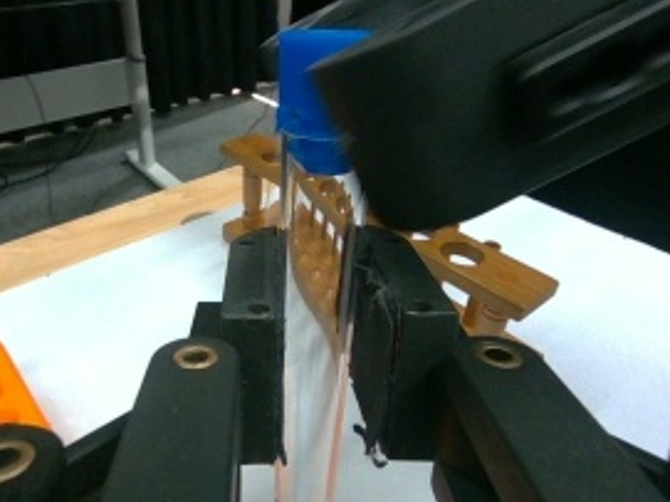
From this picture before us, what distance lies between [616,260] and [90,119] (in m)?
2.154

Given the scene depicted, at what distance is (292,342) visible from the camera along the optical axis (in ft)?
0.277

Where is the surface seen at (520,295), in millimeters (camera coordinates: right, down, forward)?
(87, 21, 269)

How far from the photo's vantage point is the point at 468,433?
0.069 m

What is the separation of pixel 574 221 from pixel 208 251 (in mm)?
325

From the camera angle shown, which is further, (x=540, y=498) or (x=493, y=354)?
(x=493, y=354)

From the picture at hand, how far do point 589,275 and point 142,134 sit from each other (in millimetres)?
1655

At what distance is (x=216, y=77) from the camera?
98.65 inches

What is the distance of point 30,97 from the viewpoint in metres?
1.509

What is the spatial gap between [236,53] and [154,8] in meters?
0.491

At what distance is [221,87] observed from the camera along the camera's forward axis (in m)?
2.552

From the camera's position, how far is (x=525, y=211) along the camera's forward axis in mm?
516

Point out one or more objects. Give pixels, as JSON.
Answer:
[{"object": "clear blue-capped tube", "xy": [310, 367]}]

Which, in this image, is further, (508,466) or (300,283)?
(300,283)

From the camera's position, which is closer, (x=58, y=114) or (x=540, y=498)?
(x=540, y=498)

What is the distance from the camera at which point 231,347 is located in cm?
7.2

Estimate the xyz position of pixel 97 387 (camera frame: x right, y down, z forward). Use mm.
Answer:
(-139, 80, 298)

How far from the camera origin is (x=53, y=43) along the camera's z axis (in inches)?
71.37
